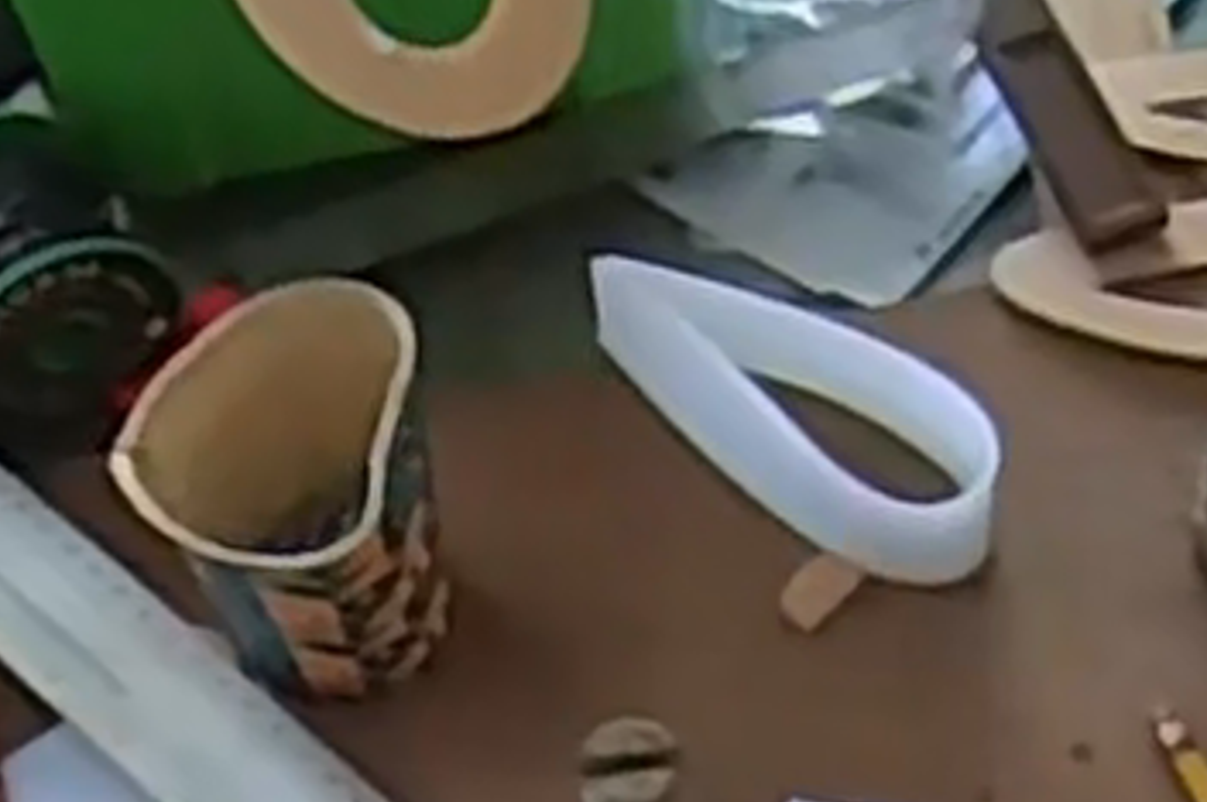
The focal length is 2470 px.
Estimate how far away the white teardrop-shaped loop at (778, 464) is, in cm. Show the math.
Edge pixels: (593, 302), (994, 515)
Actual span: about 12.7 cm
Span in pixels = sqrt((994 - 593)^2 + (515 - 302)^2) = 454 px
Distance from the camera = focal length * actual span / span in pixels = 2470 * 12.7 / 454 = 69.1 cm
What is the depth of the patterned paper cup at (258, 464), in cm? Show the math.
Edge pixels: (311, 277), (308, 698)
Actual span: about 10.9 cm
Span in pixels = sqrt((311 - 308)^2 + (698 - 277)^2) = 421 px
Distance from the camera = focal length * actual span / span in pixels = 2470 * 10.9 / 421 = 64.0 cm
